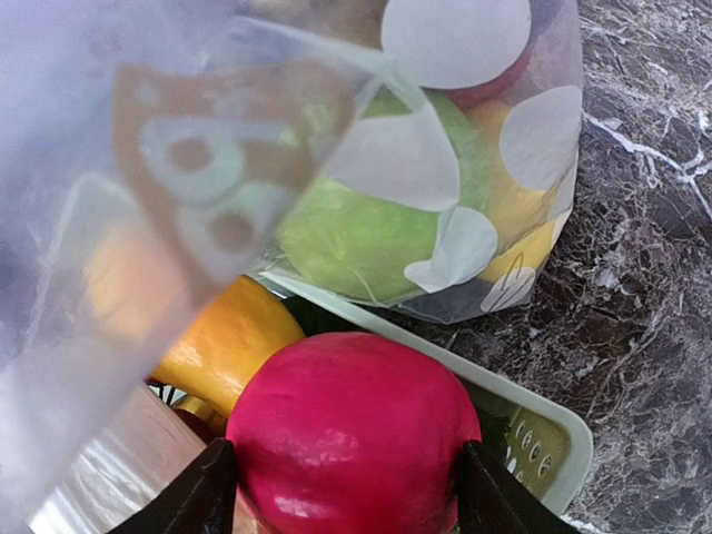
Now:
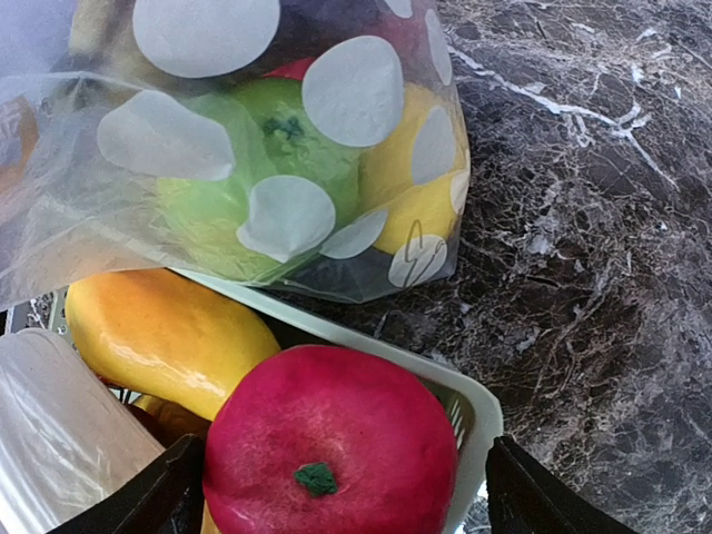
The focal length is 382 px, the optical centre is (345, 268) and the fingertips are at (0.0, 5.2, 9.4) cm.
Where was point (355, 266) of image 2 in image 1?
[459, 292]
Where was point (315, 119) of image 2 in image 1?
[505, 156]
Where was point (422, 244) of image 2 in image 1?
[518, 275]
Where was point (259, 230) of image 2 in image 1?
[436, 264]
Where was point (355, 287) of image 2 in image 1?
[451, 311]
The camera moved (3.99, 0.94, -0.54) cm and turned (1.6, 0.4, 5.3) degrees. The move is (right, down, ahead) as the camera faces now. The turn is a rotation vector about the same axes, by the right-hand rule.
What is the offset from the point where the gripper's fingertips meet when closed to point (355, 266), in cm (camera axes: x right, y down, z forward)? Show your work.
In image 1: (459, 292)
Lens distortion: small
Without the rotation = (459, 292) rotated by (-1.6, -0.4, -5.3) degrees = (459, 292)
Shift in x = 459 − 355 = 104 px
Pixels from centre = 459 − 345 = 114 px
Depth = (focal length × move right − pixels from centre × move ahead) / shift = (382 × 3.99 − 114 × (-0.54)) / 104 = (1524.18 − (-61.56)) / 104 = 1585.74 / 104 = 15.2 cm
Right of the camera = (x − centre x) × depth / focal length = (355 − 345) × 15.2 / 382 = 0.4 cm
Down from the camera = (y − centre y) × depth / focal length = (266 − 268) × 15.2 / 382 = -0.1 cm
Offset = (right, down, depth) − fingertips = (0.4, -0.1, 15.2) − (0.0, 5.2, 9.4) = (0.4, -5.3, 5.8) cm
Between the fingers? no
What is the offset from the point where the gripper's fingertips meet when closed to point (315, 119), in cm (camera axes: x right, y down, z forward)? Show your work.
In image 1: (505, 156)
Lens distortion: too large to triangulate
Depth ≈ 8.1 cm
Right of the camera ≈ -0.7 cm
Down from the camera ≈ -3.3 cm
Offset = (right, down, depth) − fingertips = (-0.7, -3.3, 8.1) − (0.0, 5.2, 9.4) = (-0.7, -8.5, -1.3) cm
Between the fingers? no
